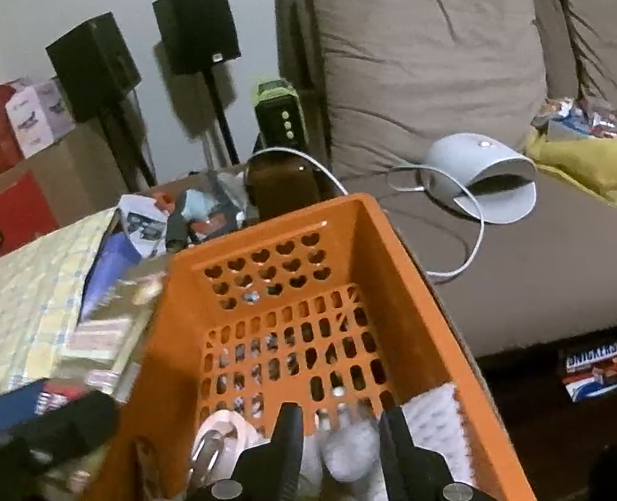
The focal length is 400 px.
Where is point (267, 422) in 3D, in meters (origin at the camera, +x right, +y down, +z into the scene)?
(-0.033, 0.129, 0.282)

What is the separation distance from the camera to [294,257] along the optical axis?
0.39 metres

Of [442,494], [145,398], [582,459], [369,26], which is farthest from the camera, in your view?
[369,26]

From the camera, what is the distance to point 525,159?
1.734ft

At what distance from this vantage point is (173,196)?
83.4cm

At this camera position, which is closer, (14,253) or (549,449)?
(14,253)

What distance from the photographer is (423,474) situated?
0.08m

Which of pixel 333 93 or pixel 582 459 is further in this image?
pixel 333 93

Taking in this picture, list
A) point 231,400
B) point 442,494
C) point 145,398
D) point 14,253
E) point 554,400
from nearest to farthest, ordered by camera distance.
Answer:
1. point 442,494
2. point 145,398
3. point 231,400
4. point 14,253
5. point 554,400

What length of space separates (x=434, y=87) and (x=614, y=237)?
1.492ft

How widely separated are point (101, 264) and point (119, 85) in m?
0.62

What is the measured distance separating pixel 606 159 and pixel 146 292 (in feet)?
2.47

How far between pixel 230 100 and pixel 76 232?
2.646 feet

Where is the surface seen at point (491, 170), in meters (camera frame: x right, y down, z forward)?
(0.268, -0.127, 0.543)

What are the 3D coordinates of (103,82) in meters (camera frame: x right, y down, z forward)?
(-0.466, -0.396, 0.771)

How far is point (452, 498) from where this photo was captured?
0.07 meters

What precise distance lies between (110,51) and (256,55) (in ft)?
1.42

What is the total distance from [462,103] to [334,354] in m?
0.65

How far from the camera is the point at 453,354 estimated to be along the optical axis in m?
0.19

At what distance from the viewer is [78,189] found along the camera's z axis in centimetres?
79.0

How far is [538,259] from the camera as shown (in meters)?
0.50

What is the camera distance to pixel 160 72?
104.0cm

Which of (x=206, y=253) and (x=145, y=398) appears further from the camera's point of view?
(x=206, y=253)
